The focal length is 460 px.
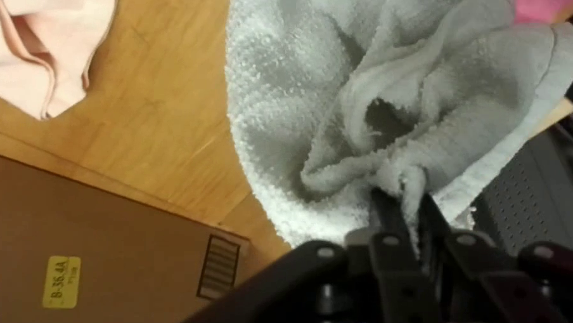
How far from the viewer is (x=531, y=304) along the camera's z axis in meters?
0.091

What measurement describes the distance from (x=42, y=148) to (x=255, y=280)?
16.48 inches

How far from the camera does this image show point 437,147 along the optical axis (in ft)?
0.489

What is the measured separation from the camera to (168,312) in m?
0.448

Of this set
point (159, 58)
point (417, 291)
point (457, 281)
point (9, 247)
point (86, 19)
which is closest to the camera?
point (417, 291)

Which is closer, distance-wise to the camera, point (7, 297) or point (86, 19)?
point (86, 19)

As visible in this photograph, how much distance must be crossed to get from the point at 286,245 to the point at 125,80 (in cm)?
26.4

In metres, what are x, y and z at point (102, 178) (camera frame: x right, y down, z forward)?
(-0.186, 0.017, 0.486)

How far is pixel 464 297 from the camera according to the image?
0.364 ft

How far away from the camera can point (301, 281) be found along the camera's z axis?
4.25 inches

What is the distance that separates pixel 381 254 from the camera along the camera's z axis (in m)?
0.119

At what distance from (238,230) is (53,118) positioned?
0.220 meters

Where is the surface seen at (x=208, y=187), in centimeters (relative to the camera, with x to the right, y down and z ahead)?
(-7.9, 2.7, 48.6)

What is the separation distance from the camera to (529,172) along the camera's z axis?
1.065 m

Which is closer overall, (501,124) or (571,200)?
(501,124)

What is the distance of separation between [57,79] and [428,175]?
1.078 ft

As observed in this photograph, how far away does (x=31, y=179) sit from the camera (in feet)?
1.543

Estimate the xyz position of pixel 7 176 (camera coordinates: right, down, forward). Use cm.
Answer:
(-26.3, 1.4, 46.0)

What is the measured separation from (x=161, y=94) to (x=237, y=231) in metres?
0.199

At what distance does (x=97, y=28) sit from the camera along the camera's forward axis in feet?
1.153

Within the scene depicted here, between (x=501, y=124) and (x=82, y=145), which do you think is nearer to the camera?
(x=501, y=124)

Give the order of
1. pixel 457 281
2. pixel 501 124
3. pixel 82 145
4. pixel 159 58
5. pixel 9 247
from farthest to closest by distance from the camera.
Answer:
1. pixel 82 145
2. pixel 9 247
3. pixel 159 58
4. pixel 501 124
5. pixel 457 281

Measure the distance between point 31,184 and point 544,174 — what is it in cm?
100.7
